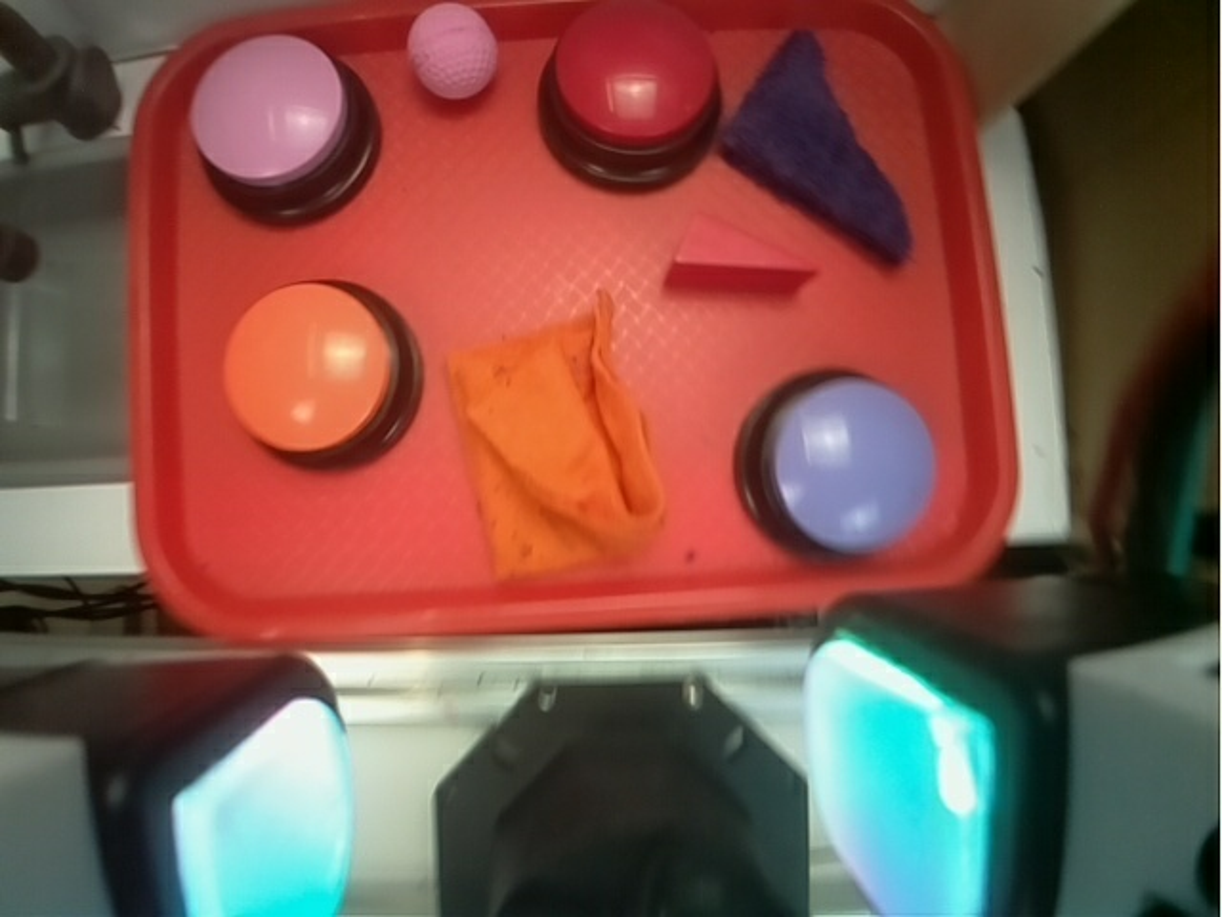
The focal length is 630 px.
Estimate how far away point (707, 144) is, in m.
0.295
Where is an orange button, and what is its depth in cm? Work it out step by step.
Position in the image: (312, 358)
Endpoints: (246, 429), (367, 308)
Size in pixels = √((367 - 246)² + (429 - 308)²) = 171 px
Actual size ≈ 7.2 cm
Distance from the camera = focal length · actual size / size in pixels = 630 · 7.2 / 171 = 26.5 cm
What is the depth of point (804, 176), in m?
0.287
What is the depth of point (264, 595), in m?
0.285
